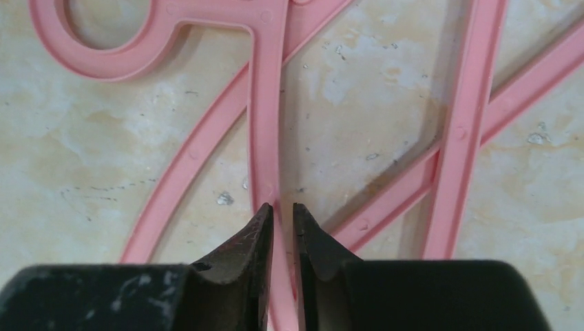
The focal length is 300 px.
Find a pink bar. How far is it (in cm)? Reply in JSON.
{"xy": [461, 139], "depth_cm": 15.1}
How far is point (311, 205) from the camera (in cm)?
16.7
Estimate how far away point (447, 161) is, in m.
0.153
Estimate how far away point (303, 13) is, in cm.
15.0
